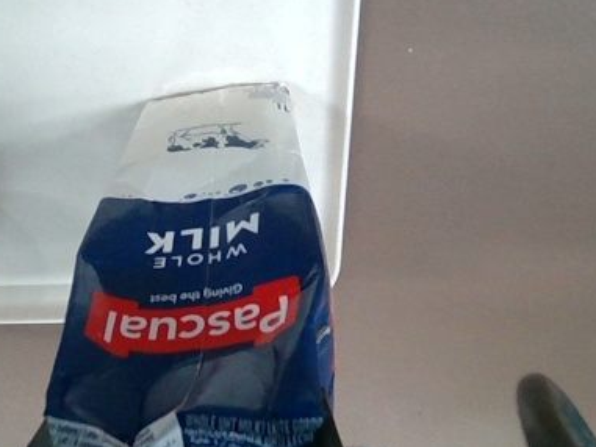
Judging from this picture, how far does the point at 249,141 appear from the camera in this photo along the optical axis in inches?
9.38

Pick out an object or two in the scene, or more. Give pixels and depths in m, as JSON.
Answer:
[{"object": "milk", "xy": [197, 333], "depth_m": 0.145}]

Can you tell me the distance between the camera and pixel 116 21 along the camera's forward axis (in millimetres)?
271

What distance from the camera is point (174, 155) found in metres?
0.230

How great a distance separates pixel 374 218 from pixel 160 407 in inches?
9.07

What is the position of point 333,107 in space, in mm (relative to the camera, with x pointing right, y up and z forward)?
(17, 59, 305)

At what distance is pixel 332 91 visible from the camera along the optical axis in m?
0.301

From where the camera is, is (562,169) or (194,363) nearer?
(194,363)

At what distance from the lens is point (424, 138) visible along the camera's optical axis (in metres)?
0.326

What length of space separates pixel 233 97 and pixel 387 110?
0.082 m

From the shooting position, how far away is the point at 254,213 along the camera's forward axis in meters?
0.186

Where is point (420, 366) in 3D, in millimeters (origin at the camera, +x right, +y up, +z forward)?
(77, -91, 403)

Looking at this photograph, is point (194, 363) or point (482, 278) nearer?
point (194, 363)

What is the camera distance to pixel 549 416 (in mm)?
144

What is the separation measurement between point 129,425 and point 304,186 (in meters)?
0.095

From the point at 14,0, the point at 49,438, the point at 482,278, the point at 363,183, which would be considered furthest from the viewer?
the point at 482,278

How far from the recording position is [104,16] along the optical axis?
0.884 feet

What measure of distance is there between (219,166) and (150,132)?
56mm
